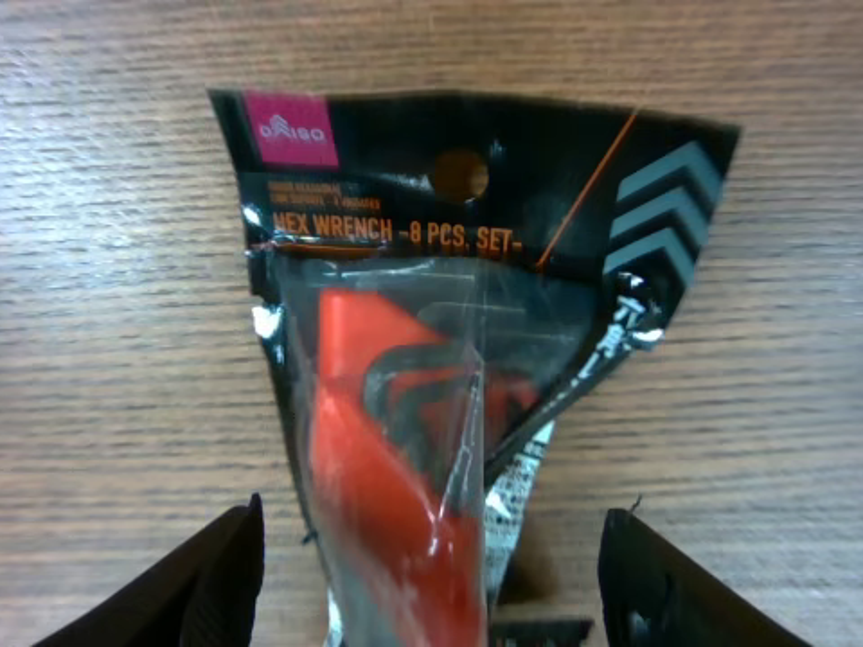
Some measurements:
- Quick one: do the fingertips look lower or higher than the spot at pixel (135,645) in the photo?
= higher
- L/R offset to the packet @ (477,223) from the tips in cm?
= right: 0.8
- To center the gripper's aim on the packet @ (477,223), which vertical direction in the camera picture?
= up
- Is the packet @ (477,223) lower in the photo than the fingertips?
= no
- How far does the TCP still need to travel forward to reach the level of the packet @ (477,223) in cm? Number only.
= 2.7
